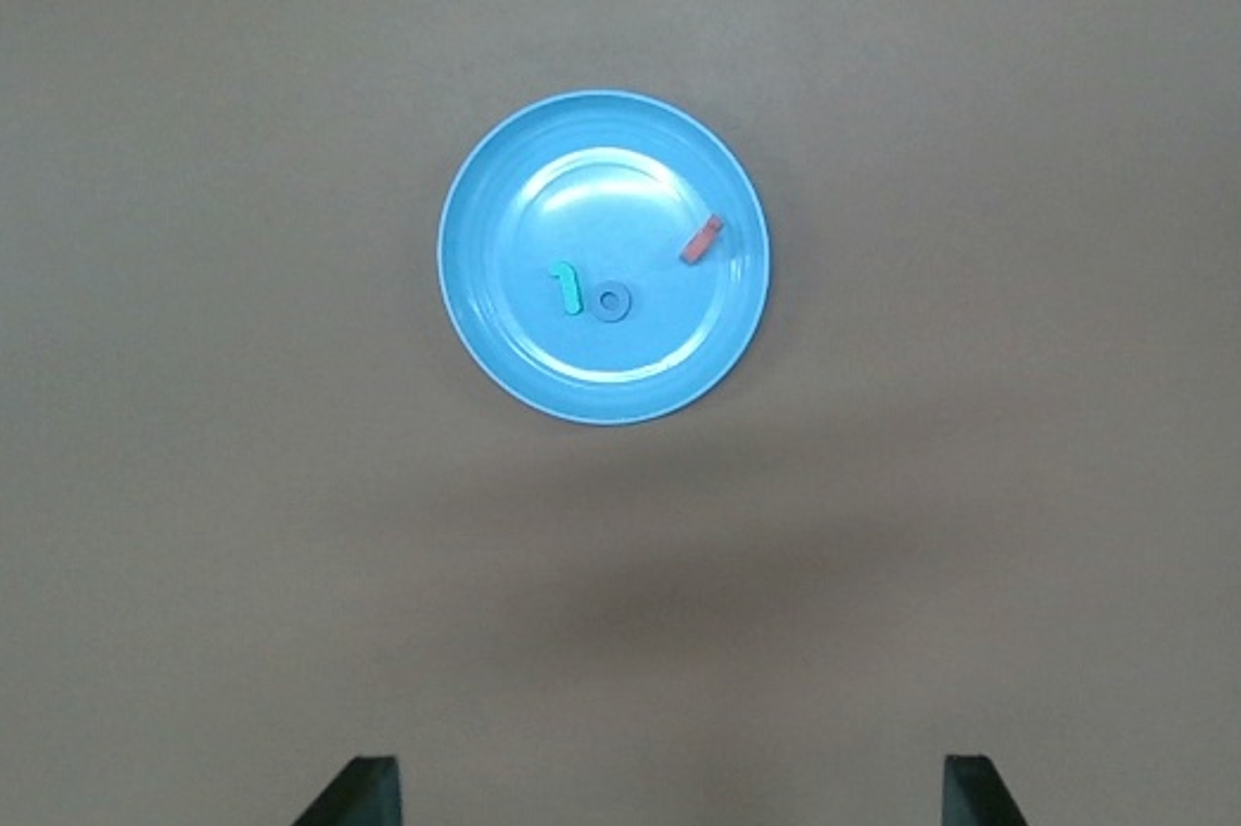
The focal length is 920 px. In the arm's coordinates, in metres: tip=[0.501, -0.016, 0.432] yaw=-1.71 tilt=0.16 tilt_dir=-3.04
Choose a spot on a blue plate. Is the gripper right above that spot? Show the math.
Blue plate: at (580, 297)
Where the gripper would land: (690, 363)
Gap right in the picture ~ -0.066 m
Gap up in the picture ~ 0.041 m
Picture right, in the arm's axes = (cos(yaw), sin(yaw)) = (cos(-1.71), sin(-1.71)) = (-0.139, -0.990)
Picture up, in the arm's axes = (-sin(yaw), cos(yaw)) = (0.990, -0.139)
Move = gap right * picture right + gap up * picture up = -0.066 * (-0.139, -0.990) + 0.041 * (0.990, -0.139) = (0.050, 0.060) m
Target = tip + move = (0.501, -0.016) + (0.050, 0.060) = (0.551, 0.044) m
Distance to move = sqrt(0.050**2 + 0.060**2) = 0.078 m
Lined up (within 0.02 m)? 0.078 >= 0.02, so no
